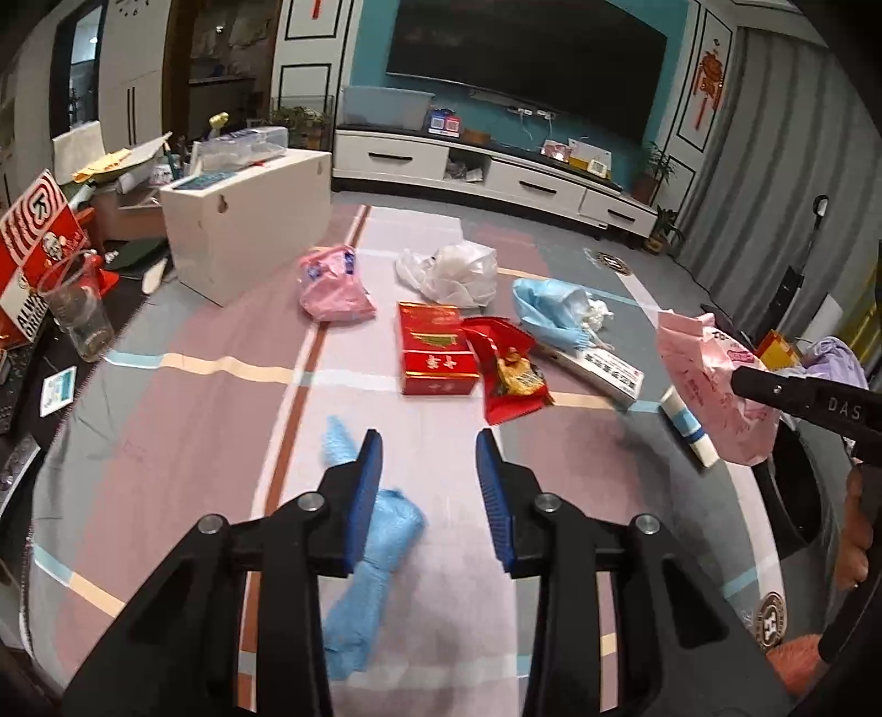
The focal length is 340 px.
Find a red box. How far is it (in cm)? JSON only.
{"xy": [435, 353], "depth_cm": 26.2}
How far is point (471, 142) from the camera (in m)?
1.534
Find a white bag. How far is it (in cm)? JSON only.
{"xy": [457, 271], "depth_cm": 31.2}
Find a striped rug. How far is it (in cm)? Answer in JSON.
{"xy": [220, 397], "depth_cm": 21.9}
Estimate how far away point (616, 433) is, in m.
0.261
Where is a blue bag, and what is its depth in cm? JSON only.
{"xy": [551, 308], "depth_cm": 28.6}
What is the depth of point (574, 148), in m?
1.720
